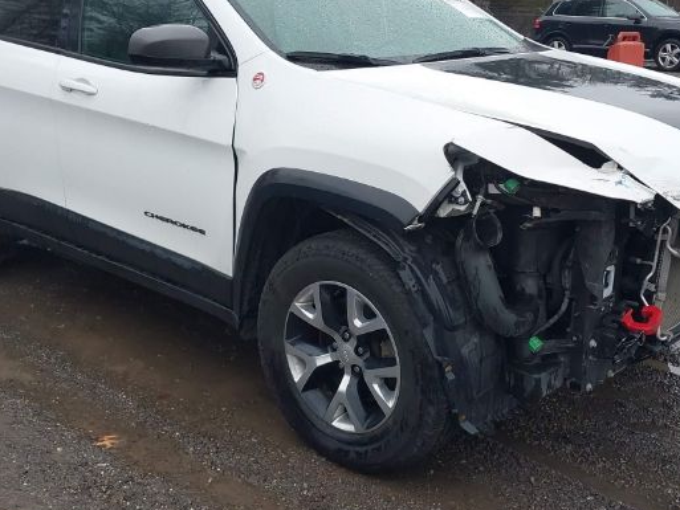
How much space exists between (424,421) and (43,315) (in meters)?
2.63

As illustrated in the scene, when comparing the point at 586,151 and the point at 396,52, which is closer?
the point at 586,151

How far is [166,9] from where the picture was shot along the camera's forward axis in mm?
3676

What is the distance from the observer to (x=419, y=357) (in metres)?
2.87

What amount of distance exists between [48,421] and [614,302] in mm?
2321

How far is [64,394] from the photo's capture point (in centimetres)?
385

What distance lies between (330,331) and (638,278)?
1106 mm

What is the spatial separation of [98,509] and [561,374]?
1675mm

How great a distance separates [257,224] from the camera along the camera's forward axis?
3.32m

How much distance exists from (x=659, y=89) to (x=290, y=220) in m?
1.66

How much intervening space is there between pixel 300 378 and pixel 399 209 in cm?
87

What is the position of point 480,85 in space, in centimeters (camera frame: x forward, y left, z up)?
(317, -53, 64)

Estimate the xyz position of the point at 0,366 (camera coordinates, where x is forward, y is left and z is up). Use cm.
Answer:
(411, 162, -53)

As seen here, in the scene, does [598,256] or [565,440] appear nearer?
[598,256]

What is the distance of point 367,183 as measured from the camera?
9.49ft

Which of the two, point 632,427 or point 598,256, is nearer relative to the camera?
point 598,256

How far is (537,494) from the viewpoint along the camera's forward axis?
3.17 meters

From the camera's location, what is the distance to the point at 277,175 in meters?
3.15

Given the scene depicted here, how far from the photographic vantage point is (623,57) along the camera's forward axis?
12.5 meters

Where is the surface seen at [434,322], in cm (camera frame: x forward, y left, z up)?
(285, -31, -22)

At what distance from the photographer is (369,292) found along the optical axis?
2960 millimetres
